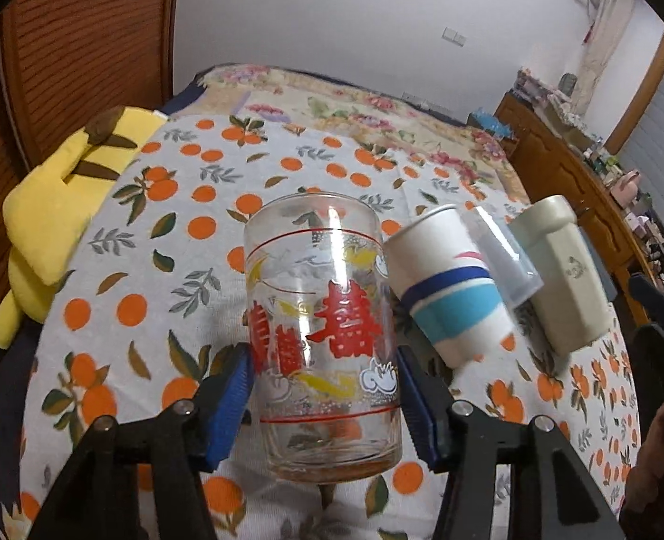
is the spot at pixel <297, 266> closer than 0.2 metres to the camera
yes
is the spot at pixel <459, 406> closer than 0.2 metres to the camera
yes
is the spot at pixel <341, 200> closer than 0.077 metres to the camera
no
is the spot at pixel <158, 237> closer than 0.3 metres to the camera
yes
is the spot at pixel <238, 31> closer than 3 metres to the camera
yes
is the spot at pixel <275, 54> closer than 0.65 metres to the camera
no
